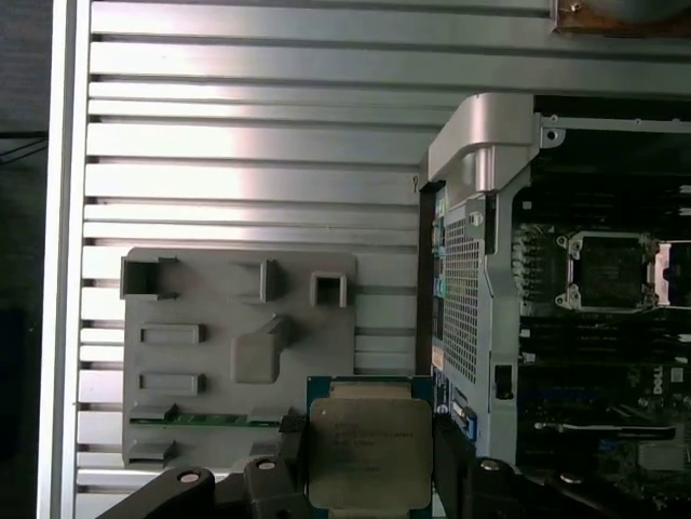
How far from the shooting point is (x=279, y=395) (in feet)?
1.33

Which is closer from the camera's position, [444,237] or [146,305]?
[444,237]

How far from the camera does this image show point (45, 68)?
1280 mm

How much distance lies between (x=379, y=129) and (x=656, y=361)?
1.119 feet

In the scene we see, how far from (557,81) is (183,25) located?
0.38 m

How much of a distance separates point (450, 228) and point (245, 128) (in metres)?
0.22

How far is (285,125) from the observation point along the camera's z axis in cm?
41.8

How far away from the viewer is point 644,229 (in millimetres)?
396

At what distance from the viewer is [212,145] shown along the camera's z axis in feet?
1.36

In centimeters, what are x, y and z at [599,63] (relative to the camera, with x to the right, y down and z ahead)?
(25.6, -20.1, 42.4)

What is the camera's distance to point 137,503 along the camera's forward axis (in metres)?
0.09

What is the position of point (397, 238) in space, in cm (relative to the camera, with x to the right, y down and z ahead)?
(5.3, -2.5, 41.8)

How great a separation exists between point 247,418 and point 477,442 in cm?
20.8

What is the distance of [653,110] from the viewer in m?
0.25

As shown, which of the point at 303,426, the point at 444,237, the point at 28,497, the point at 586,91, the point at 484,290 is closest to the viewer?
the point at 303,426

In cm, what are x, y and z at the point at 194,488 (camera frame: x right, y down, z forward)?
(-3.5, 5.2, 9.9)

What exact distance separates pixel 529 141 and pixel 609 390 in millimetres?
280

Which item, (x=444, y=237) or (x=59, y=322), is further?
(x=59, y=322)

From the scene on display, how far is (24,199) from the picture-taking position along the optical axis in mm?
1266

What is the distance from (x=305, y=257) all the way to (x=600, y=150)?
25.9 centimetres

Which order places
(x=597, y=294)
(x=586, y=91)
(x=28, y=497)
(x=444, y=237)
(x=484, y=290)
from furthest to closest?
(x=28, y=497) → (x=586, y=91) → (x=597, y=294) → (x=444, y=237) → (x=484, y=290)

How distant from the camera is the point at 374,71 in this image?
419 millimetres

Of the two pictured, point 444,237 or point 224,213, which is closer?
point 444,237
